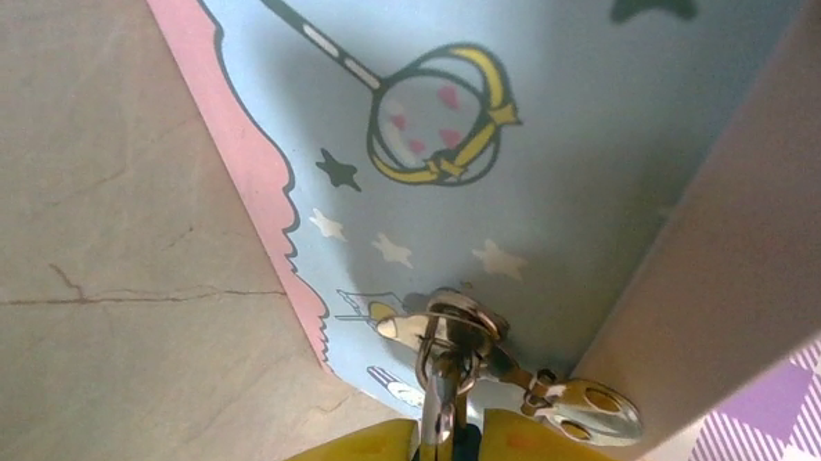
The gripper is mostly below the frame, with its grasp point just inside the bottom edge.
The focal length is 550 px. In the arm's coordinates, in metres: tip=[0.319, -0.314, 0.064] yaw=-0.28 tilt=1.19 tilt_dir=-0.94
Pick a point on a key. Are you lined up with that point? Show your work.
Key: at (593, 413)
Going straight down, the gripper lands at: (226, 334)
Gap right in the image ≈ 0.012 m
Gap up in the image ≈ 0.017 m, ignoring height (the point only appears below the landing spot because of the viewpoint)
Image right, in the arm's axes = (cos(yaw), sin(yaw)) = (cos(-0.28), sin(-0.28)) = (0.961, -0.276)
Image up, in the arm's axes = (-sin(yaw), cos(yaw)) = (0.276, 0.961)
Move = gap right * image right + gap up * image up = 0.012 * (0.961, -0.276) + 0.017 * (0.276, 0.961) = (0.016, 0.013) m
Goal = tip + move = (0.319, -0.314) + (0.016, 0.013) = (0.335, -0.301) m
Length of the move = sqrt(0.016^2 + 0.013^2) = 0.021 m
Lined up (within 0.02 m)? 0.021 >= 0.02, so no
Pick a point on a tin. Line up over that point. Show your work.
Tin: at (553, 114)
Going straight down, the gripper lands at: (226, 334)
Gap right in the image ≈ 0.021 m
Gap up in the image ≈ 0.062 m
Image right, in the arm's axes = (cos(yaw), sin(yaw)) = (cos(-0.28), sin(-0.28)) = (0.961, -0.276)
Image up, in the arm's axes = (-sin(yaw), cos(yaw)) = (0.276, 0.961)
Move = gap right * image right + gap up * image up = 0.021 * (0.961, -0.276) + 0.062 * (0.276, 0.961) = (0.037, 0.054) m
Goal = tip + move = (0.319, -0.314) + (0.037, 0.054) = (0.356, -0.260) m
Length of the move = sqrt(0.037^2 + 0.054^2) = 0.065 m
Lined up to begin with (within 0.02 m)? 0.065 >= 0.02, so no
